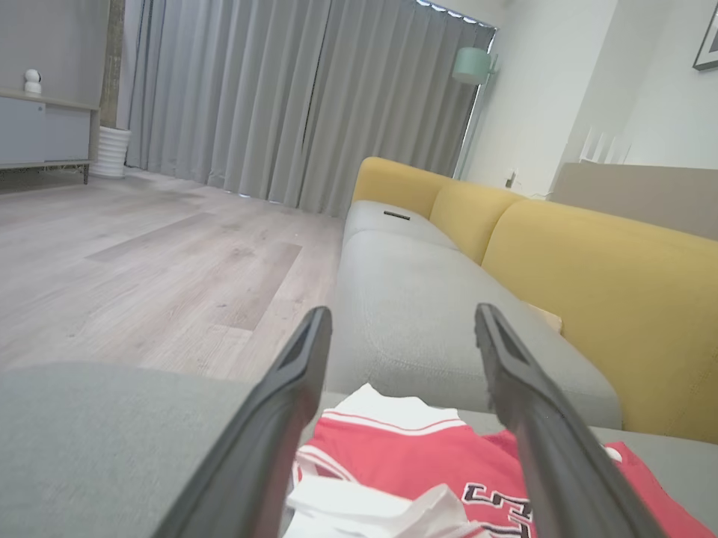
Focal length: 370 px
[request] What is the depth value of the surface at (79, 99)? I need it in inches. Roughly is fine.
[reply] 110 inches
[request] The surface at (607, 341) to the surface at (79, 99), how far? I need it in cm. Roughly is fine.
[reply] 355 centimeters
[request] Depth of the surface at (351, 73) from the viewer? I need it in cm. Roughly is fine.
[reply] 341 centimeters
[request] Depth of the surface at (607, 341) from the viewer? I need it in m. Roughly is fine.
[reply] 0.79 meters
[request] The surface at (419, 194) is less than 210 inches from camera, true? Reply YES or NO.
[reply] YES
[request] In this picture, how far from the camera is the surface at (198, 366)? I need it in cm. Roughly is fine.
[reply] 101 centimeters
